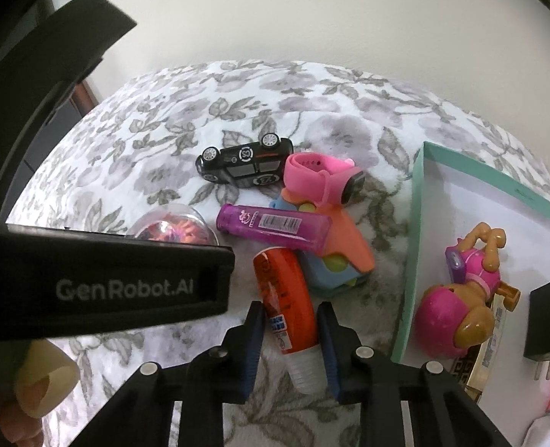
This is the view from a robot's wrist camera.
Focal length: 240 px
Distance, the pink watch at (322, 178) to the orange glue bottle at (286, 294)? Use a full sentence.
Measured in 3D, the distance from the pink watch at (322, 178) to the orange glue bottle at (286, 294) is 6.1 cm.
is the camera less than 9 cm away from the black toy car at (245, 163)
no
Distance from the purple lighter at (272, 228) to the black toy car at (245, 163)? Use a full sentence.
Between the black toy car at (245, 163) and the purple lighter at (272, 228), the distance is 5.8 cm.
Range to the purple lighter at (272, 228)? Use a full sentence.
Relative to the camera, the purple lighter at (272, 228) sits at a depth of 12.4 cm.
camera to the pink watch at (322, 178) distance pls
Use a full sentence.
From the viewpoint of this photo, the pink watch at (322, 178) is 11.9 cm away.
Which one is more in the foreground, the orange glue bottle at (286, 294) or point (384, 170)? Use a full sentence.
The nearer to the camera, of the orange glue bottle at (286, 294) and point (384, 170), is the orange glue bottle at (286, 294).
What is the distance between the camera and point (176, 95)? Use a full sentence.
In camera coordinates, point (176, 95) has a depth of 31.9 cm.
